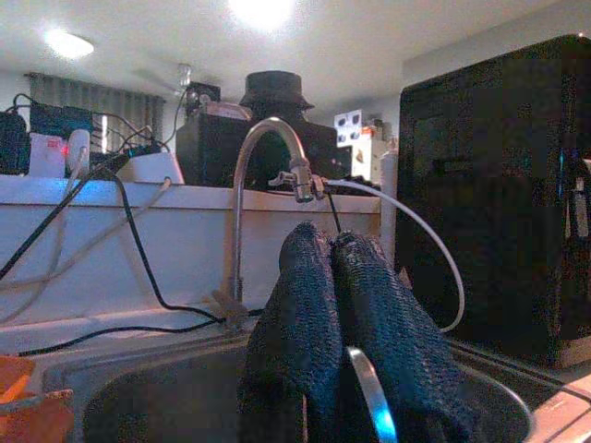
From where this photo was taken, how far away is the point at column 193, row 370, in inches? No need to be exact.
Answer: around 20 inches
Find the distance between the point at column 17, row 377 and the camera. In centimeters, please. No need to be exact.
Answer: around 31 centimeters
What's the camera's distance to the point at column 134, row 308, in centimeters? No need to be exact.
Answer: around 55 centimeters
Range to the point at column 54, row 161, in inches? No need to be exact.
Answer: around 20 inches
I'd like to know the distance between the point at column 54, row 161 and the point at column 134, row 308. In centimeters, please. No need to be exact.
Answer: around 24 centimeters
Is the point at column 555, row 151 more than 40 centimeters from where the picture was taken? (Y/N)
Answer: Y
